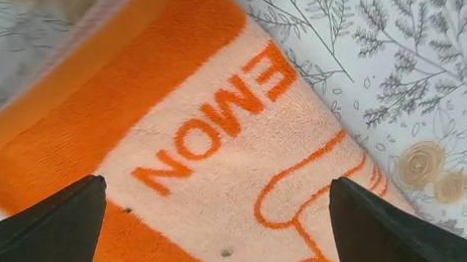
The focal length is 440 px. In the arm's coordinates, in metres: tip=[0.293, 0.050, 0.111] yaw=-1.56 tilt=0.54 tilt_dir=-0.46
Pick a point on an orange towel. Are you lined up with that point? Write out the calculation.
Orange towel: at (169, 105)
Going straight down, the gripper lands at: (173, 100)
Gap right in the image ≈ -0.002 m
Gap up in the image ≈ -0.003 m
Image right, in the arm's axes = (cos(yaw), sin(yaw)) = (cos(-1.56), sin(-1.56)) = (0.011, -1.000)
Image up, in the arm's axes = (-sin(yaw), cos(yaw)) = (1.000, 0.011)
Move = gap right × image right + gap up × image up = -0.002 × (0.011, -1.000) + (-0.003) × (1.000, 0.011) = (-0.003, 0.002) m
New position = tip + move = (0.293, 0.050) + (-0.003, 0.002) = (0.290, 0.052) m
Length of the move = √((-0.003)² + 0.002²) = 0.004 m
Lined up (within 0.02 m)? 0.004 < 0.02, so yes
